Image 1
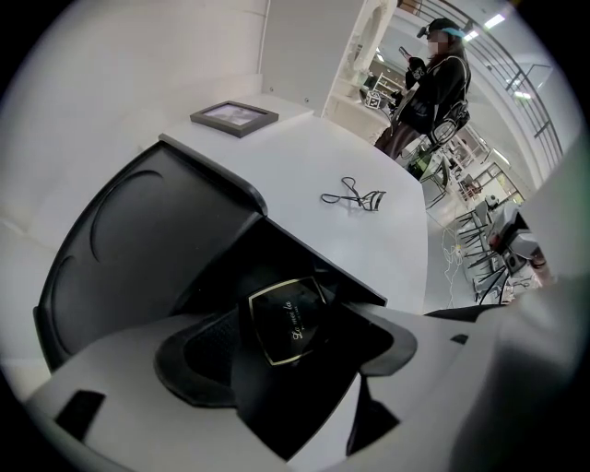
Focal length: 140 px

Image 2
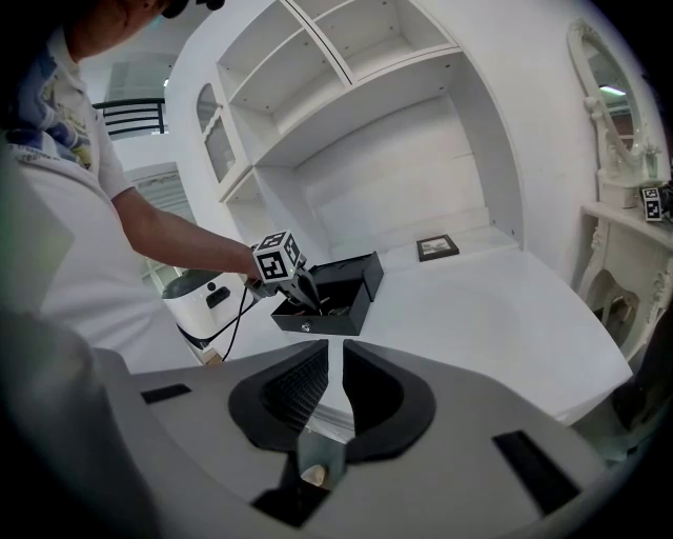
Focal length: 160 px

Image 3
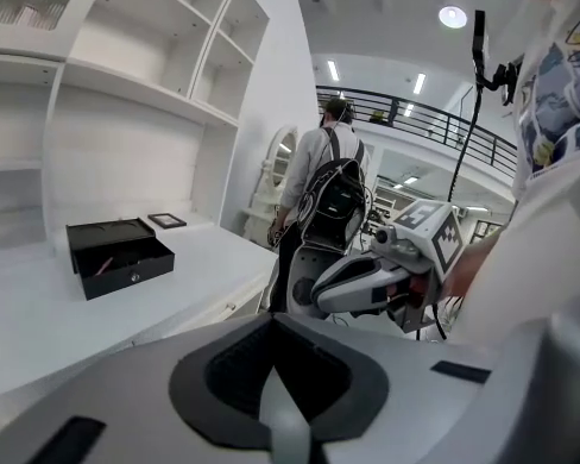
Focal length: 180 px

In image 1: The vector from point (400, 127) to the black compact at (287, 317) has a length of 44 inches.
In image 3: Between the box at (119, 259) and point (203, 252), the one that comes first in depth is the box at (119, 259).
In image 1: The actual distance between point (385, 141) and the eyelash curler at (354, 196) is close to 37 inches.
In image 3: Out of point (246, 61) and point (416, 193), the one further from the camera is point (416, 193).
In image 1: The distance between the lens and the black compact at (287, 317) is 4 inches.
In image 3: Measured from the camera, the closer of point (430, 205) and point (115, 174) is point (430, 205).
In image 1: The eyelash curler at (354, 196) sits 8 inches from the camera.
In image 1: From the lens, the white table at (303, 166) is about 8 inches away.
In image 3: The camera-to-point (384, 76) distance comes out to 127 inches.
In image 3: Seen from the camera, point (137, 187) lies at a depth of 24 inches.
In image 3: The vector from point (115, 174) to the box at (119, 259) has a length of 16 inches.
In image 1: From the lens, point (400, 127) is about 24 inches away.
